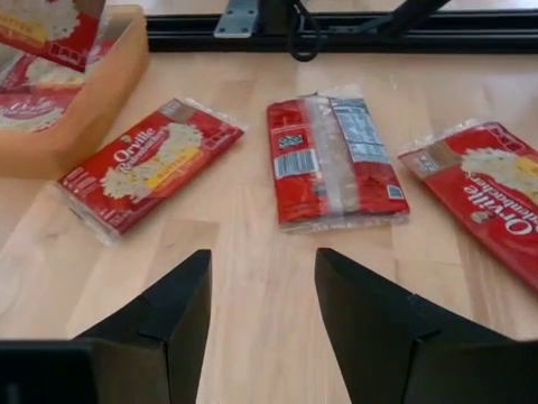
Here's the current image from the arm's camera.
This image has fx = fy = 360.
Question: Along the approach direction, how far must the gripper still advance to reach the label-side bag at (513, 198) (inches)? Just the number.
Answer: 6.7

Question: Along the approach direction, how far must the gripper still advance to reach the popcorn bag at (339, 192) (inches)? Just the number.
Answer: 7.5

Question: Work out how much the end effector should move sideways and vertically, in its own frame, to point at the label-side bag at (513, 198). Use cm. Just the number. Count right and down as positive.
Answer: (+21.0, +3.5)

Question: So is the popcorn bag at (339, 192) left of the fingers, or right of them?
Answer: right

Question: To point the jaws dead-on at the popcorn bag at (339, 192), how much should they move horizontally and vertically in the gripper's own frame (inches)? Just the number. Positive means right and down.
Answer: (+3.1, +1.5)

